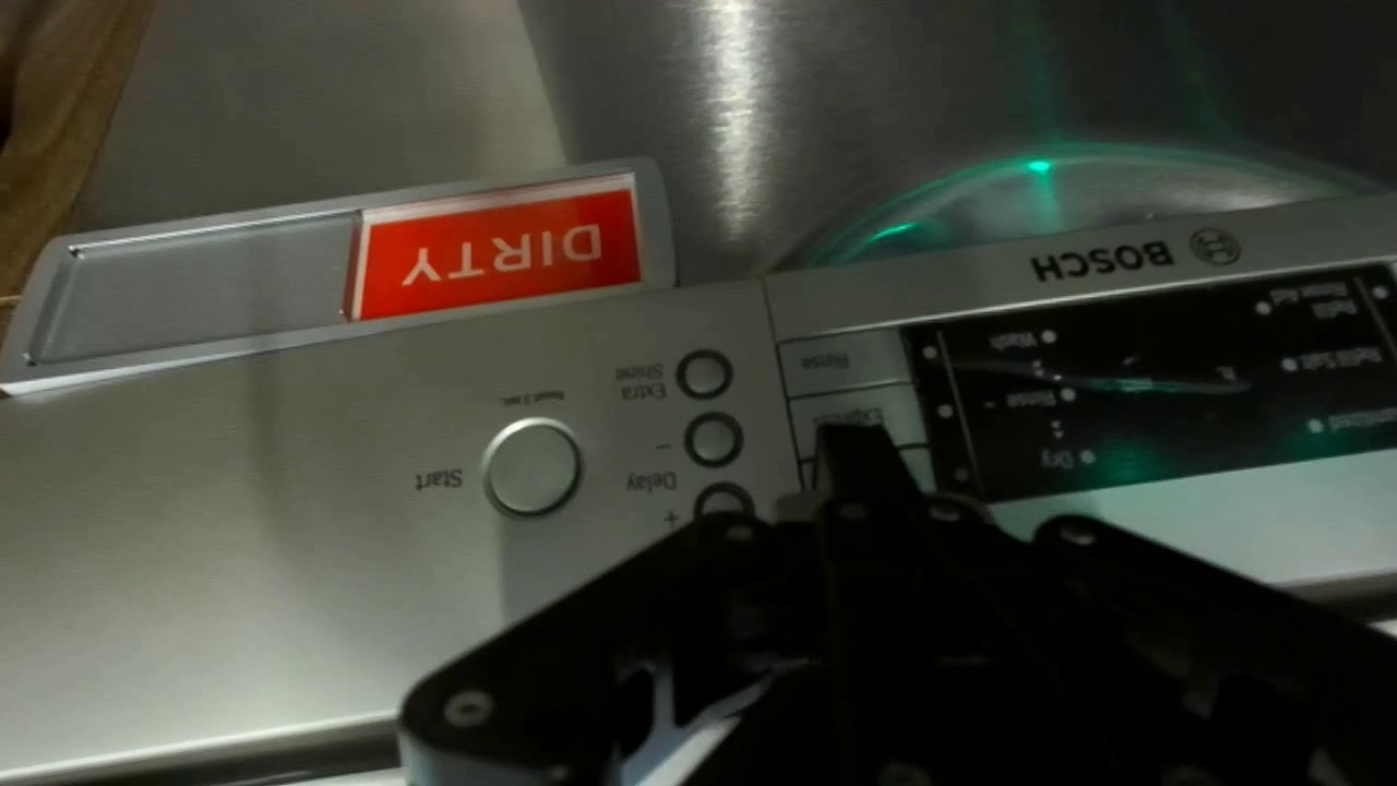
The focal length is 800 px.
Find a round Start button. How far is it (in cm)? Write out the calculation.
Location: (534, 468)
Edge pixels: (482, 467), (581, 467)
Size in pixels = 581 - 482 = 99 px
Actual size ≈ 2.3 cm
Depth = focal length × actual size / size in pixels = 800 × 2.3 / 99 = 18.6 cm
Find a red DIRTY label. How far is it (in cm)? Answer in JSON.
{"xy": [502, 248], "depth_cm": 22.1}
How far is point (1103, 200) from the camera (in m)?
0.23
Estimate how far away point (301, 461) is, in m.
0.19
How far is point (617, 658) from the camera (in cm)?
9.4
